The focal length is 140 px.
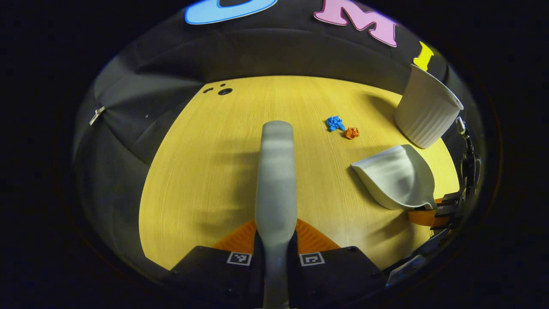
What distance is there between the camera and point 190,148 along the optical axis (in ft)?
0.89

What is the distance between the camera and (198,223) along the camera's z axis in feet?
0.59

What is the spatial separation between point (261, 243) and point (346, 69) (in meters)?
0.62

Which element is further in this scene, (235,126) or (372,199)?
(235,126)

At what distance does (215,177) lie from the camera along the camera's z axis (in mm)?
230

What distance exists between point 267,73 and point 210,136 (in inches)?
14.75

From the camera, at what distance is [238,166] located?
24.1cm

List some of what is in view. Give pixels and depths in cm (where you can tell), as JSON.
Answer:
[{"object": "yellow desktop", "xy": [206, 171], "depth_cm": 23.6}, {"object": "white ribbed garbage bin", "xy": [427, 107]}, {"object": "pale grey broom", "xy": [276, 171], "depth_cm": 12.1}]

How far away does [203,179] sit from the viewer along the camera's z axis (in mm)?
227

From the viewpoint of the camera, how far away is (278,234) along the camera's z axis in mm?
96

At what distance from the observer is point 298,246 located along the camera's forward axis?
0.08 meters

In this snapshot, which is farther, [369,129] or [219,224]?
[369,129]

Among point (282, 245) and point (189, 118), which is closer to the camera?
point (282, 245)

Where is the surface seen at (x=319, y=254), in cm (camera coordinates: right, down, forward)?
(2.9, 7.0, 6.3)

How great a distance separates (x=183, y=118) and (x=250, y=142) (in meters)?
0.26

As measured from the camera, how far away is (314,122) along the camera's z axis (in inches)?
11.77

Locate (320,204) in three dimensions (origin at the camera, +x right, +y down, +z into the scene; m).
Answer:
(0.073, 0.084, 0.199)

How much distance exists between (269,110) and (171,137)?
28.1 cm
